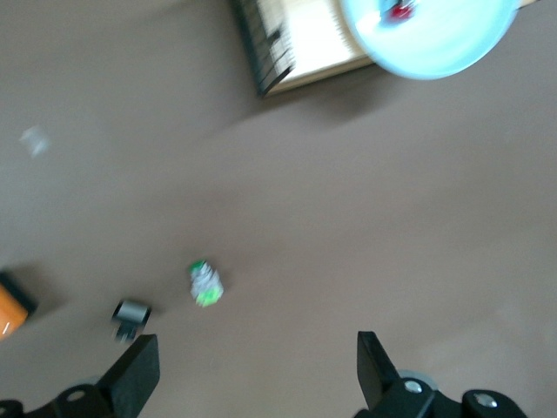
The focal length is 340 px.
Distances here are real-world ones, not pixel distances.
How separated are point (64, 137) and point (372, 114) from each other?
448mm

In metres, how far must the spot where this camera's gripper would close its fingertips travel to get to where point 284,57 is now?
0.266

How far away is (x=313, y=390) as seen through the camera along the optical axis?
0.640 metres

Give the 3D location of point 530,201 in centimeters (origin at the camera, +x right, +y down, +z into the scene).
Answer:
(45.1, -2.0, 60.4)

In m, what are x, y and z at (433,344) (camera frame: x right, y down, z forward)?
(0.299, 0.258, 0.656)

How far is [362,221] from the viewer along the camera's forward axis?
56.5 cm

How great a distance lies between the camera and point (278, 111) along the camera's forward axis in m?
0.499

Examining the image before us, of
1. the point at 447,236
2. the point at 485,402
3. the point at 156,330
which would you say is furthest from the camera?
the point at 447,236

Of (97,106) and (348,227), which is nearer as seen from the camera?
(97,106)

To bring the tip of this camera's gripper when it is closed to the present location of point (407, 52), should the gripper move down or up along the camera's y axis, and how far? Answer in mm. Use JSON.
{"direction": "up", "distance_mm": 231}

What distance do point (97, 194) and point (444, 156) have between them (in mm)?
546

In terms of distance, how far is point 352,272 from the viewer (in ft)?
1.923

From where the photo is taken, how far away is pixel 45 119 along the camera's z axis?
1.490ft

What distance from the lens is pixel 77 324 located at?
0.535m

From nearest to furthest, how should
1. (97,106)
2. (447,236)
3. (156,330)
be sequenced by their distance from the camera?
(97,106)
(156,330)
(447,236)

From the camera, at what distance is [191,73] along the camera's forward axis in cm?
46.8

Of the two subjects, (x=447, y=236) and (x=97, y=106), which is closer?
(x=97, y=106)

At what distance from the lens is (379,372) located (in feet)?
0.378

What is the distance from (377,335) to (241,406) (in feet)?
0.936

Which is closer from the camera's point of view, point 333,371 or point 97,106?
point 97,106

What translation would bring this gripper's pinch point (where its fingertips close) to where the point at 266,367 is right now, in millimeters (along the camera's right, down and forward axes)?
(-16, 219, 446)

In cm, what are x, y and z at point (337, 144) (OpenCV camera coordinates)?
(8.7, -10.6, 52.5)

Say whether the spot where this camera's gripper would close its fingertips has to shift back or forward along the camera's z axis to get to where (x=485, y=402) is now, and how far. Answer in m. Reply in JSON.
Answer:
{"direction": "back", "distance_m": 0.070}

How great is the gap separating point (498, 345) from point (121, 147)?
78.8cm

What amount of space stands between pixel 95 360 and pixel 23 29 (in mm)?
496

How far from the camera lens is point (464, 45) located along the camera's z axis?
35.0 centimetres

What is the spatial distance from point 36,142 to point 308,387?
1.982 ft
